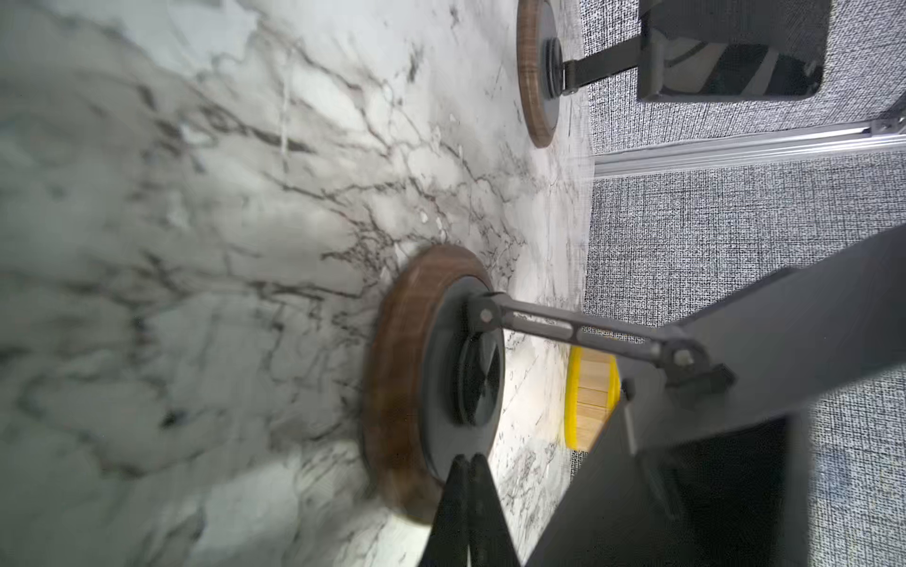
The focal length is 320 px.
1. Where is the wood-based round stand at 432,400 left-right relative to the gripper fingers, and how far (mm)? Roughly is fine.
9 millimetres to the left
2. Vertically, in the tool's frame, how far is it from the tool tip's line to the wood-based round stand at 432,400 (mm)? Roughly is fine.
19 millimetres up
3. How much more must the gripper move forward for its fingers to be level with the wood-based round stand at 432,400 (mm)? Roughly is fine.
7 millimetres
